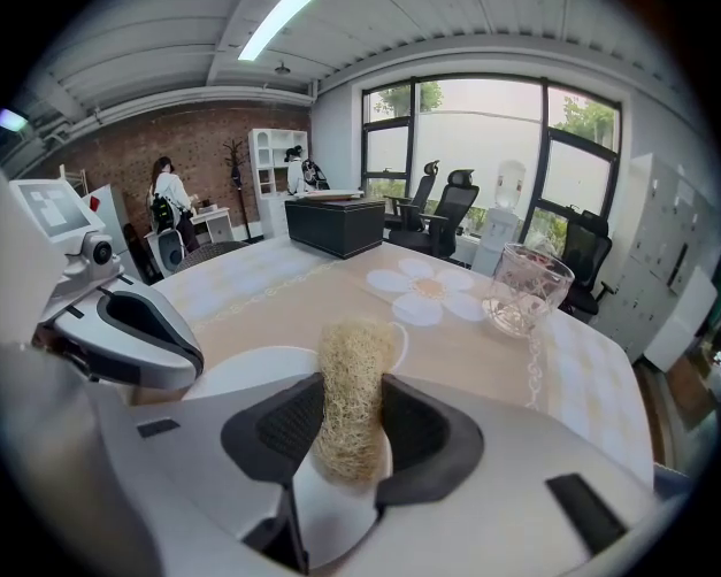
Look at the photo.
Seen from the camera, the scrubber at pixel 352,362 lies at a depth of 97 mm.
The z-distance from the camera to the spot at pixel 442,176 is 1957 mm.
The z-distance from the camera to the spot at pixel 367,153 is 2453 mm.
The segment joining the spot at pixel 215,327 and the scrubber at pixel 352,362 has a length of 177 mm.
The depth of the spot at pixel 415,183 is 2203 mm.
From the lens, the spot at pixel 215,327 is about 164 mm away.
